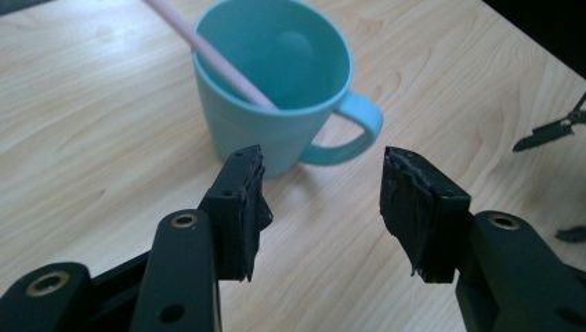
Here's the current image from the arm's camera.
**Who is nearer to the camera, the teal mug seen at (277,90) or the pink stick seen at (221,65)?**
The pink stick is the nearer one.

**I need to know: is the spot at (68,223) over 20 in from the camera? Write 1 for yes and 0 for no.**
0

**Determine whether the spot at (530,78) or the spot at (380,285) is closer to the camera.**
It's the spot at (380,285).

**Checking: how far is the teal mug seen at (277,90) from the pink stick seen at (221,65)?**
Around 3.3 in.

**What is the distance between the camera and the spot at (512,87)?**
13.6 in, roughly.

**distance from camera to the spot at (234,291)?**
Approximately 7.8 in.

